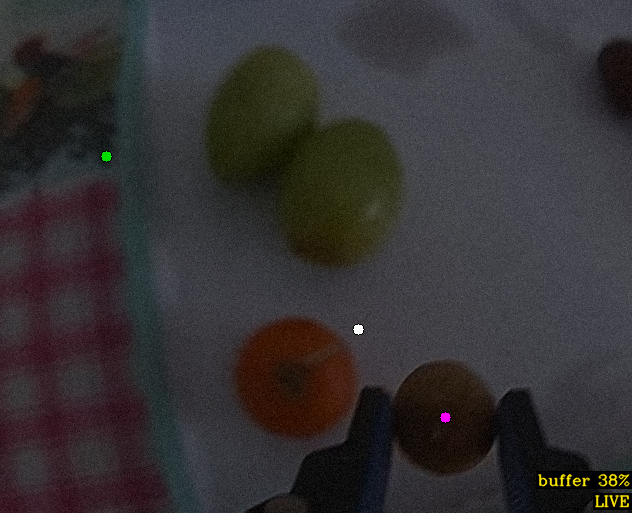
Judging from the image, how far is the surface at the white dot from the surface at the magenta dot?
~72 millimetres.
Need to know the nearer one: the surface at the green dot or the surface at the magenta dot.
The surface at the magenta dot.
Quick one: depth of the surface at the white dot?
~183 millimetres.
